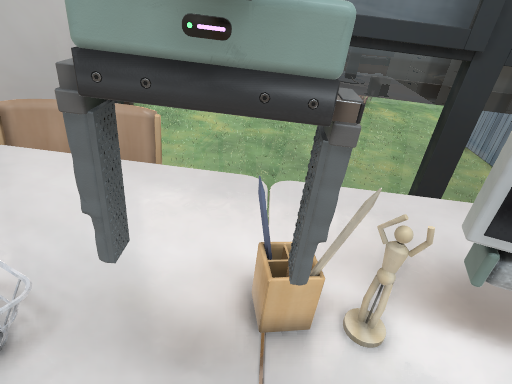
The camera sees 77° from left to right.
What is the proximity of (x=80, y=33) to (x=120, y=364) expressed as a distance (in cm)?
33.0

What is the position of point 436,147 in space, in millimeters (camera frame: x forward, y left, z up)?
(1161, -650, 160)

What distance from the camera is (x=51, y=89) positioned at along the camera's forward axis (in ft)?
3.76

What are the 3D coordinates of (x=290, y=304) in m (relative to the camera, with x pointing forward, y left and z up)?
(0.369, -0.039, -0.129)

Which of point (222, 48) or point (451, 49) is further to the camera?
point (451, 49)

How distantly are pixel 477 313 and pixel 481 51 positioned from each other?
0.88 meters

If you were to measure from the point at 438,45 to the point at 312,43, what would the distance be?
1.08m

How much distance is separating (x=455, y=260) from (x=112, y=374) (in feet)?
1.77

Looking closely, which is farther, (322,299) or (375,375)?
(322,299)

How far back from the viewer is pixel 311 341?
387mm

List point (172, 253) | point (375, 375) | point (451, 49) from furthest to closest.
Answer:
point (451, 49), point (172, 253), point (375, 375)

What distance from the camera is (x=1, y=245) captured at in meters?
0.47

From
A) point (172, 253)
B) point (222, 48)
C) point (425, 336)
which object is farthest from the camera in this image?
point (172, 253)

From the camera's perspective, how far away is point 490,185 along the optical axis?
31.2 centimetres

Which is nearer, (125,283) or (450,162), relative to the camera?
(125,283)

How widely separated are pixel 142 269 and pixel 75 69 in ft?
1.21

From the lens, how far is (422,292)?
47.8cm

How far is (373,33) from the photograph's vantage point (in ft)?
3.18

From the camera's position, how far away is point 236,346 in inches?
14.58

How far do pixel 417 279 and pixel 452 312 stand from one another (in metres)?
0.06

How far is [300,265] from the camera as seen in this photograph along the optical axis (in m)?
0.20

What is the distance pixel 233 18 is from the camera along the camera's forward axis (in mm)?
121

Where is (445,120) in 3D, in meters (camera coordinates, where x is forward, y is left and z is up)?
(1.119, -0.657, 0.248)
